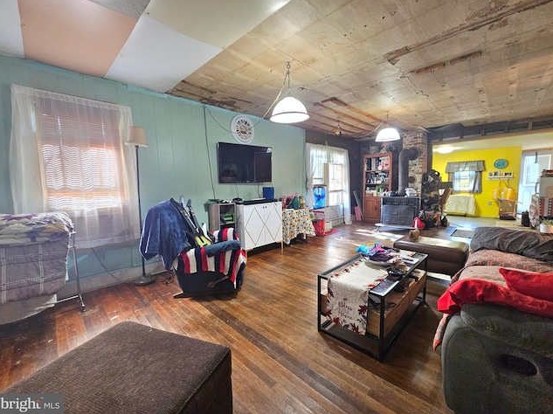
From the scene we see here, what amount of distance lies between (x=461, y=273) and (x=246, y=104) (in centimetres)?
352

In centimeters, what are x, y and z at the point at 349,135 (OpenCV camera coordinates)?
(207, -204, 660)

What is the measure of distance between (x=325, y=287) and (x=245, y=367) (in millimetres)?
1160

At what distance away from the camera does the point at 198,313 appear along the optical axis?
87.8 inches

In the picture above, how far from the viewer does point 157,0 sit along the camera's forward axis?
1589mm

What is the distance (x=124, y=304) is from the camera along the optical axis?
243 centimetres

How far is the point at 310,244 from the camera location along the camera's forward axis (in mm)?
4609

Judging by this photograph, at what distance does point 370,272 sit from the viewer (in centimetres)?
197

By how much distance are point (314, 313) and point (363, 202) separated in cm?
566

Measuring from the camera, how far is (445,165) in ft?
27.8

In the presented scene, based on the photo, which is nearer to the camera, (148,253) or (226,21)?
(226,21)

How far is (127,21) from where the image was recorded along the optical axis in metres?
1.81

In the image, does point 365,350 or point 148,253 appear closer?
point 365,350

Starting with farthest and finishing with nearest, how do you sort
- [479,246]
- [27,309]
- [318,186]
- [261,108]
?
[318,186]
[261,108]
[479,246]
[27,309]

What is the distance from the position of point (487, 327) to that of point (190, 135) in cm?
376

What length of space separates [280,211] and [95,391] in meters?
3.63

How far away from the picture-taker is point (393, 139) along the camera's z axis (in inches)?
158

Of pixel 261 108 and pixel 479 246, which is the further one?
pixel 261 108

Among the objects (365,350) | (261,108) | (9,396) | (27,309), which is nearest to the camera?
(9,396)

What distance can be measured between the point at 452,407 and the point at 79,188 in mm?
3640

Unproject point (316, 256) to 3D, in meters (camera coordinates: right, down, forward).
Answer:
(0.67, 0.83, 3.89)

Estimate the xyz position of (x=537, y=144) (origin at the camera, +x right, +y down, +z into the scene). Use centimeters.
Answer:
(806, -193, 715)

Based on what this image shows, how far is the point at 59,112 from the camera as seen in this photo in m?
2.43
